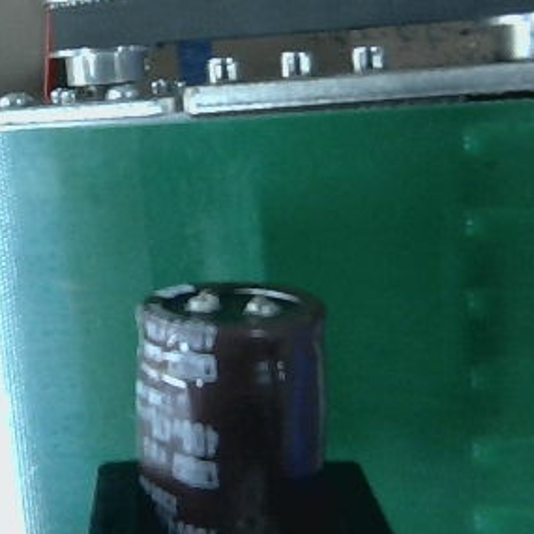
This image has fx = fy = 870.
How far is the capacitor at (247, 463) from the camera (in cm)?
13.9
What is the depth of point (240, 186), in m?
0.17
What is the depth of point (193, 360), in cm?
13.1
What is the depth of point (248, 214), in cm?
17.5
